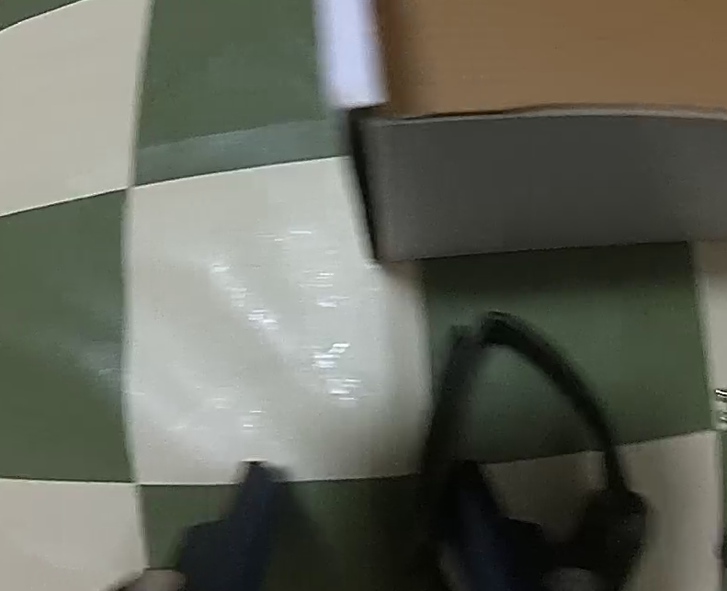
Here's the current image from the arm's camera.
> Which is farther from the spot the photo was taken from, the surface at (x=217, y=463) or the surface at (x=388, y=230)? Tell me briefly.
The surface at (x=217, y=463) is farther.
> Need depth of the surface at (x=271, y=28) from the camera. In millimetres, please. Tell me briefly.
The surface at (x=271, y=28) sits about 153 mm away.
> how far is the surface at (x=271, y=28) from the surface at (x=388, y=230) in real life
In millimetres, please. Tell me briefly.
Just about 86 mm.
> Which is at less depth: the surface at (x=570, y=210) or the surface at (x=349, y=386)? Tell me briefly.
The surface at (x=570, y=210) sits closer.
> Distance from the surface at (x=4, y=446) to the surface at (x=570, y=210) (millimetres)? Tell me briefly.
Close to 157 mm.
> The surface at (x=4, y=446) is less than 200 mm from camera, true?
yes
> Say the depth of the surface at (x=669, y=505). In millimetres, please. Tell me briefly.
The depth is 120 mm.
